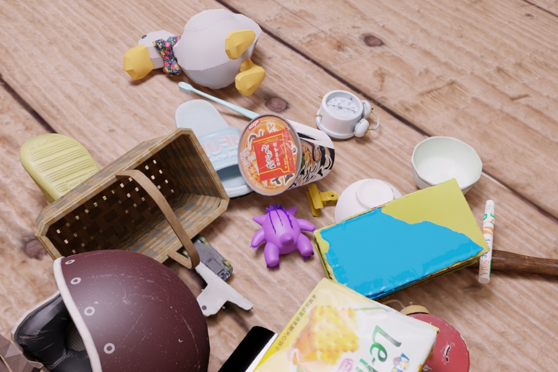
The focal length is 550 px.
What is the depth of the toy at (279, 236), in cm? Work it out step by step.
Endpoints: (250, 246), (312, 246)
True span ≈ 9.4 cm
Span in pixels = 312 - 250 = 62 px
Distance from the camera = focal length · true span / span in pixels = 550 · 9.4 / 62 = 83.4 cm
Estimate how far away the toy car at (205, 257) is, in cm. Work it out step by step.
Endpoints: (181, 249), (228, 278)
True span ≈ 8.1 cm
Span in pixels = √((228 - 181)² + (278 - 249)²) = 55 px
Distance from the camera = focal length · true span / span in pixels = 550 · 8.1 / 55 = 81.0 cm
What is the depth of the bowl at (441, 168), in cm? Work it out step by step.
Endpoints: (411, 164), (482, 164)
True span ≈ 11.9 cm
Span in pixels = 482 - 411 = 71 px
Distance from the camera = focal length · true span / span in pixels = 550 · 11.9 / 71 = 92.2 cm
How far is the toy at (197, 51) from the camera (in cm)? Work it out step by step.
Endpoints: (124, 54), (265, 75)
True span ≈ 26.9 cm
Span in pixels = √((265 - 124)² + (75 - 54)²) = 143 px
Distance from the camera = focal length · true span / span in pixels = 550 · 26.9 / 143 = 103.5 cm
